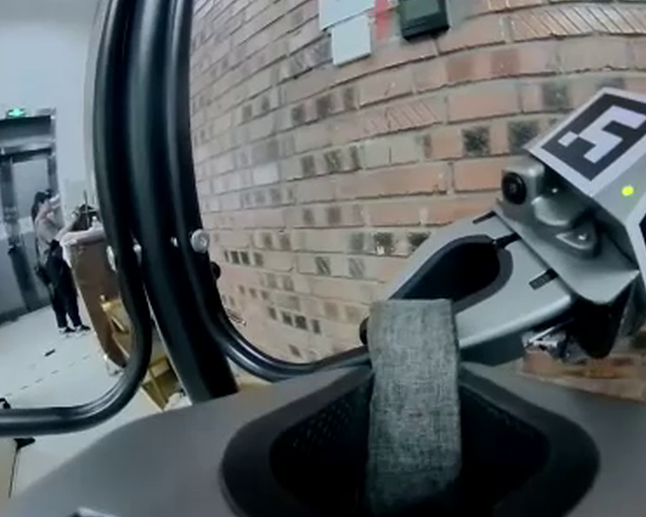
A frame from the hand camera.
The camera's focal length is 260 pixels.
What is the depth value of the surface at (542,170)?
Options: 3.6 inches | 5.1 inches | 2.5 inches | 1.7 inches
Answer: 3.6 inches
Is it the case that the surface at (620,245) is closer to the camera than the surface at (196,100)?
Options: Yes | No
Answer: Yes
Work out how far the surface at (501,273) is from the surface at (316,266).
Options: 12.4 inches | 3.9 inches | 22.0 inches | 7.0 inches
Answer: 22.0 inches
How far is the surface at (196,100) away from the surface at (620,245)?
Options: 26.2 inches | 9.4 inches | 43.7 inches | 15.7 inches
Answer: 43.7 inches
